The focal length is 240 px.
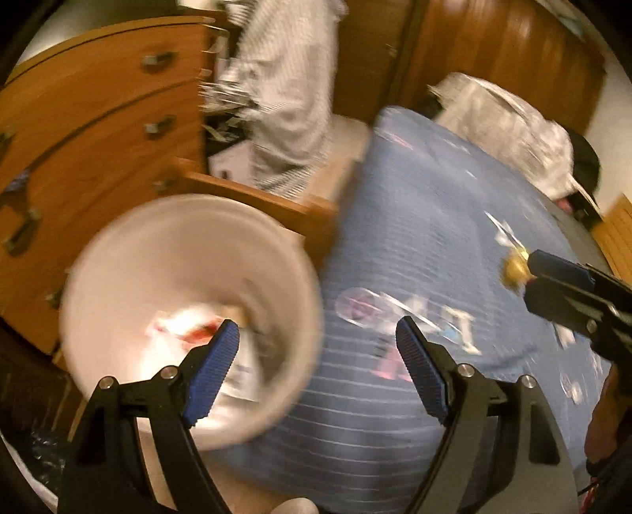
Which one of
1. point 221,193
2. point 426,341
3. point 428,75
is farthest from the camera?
point 428,75

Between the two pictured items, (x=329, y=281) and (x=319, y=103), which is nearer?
(x=329, y=281)

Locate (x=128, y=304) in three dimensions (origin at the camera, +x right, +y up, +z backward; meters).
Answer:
(-0.228, -0.049, -0.224)

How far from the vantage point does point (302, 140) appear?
1.140m

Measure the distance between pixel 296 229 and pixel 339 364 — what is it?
16.0 centimetres

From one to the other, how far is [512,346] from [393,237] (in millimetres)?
222

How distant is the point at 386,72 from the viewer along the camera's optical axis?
175.8 cm

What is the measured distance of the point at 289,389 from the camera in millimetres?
148

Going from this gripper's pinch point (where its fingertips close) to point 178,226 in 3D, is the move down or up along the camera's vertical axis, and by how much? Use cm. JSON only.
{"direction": "up", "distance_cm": 7.7}

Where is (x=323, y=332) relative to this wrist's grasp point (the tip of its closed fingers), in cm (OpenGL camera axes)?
(0.5, -2.4, -6.8)

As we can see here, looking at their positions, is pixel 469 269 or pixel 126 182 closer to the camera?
pixel 469 269

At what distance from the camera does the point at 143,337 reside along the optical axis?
25.1 centimetres

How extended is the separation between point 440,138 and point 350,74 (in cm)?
176.4

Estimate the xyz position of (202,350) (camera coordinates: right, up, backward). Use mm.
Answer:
(-46, -35, -84)

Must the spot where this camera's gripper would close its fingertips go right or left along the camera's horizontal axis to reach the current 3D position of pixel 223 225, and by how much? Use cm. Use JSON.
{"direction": "left", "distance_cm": 10.3}

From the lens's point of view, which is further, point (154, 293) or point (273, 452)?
point (154, 293)

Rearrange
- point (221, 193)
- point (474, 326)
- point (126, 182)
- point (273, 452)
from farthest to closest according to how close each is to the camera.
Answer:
point (126, 182) → point (221, 193) → point (474, 326) → point (273, 452)

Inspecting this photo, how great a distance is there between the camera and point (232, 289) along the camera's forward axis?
308mm

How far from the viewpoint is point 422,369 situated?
0.272 feet

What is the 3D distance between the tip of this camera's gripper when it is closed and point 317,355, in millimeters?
67

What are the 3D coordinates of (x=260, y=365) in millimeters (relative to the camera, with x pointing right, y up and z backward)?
(-74, -131, -285)

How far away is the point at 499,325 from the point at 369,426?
0.740ft

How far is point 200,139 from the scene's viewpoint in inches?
24.37

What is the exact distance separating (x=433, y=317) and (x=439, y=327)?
12 millimetres

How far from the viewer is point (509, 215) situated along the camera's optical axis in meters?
0.496

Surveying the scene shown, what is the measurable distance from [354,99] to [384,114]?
1640mm

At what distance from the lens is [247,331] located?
12.12 inches
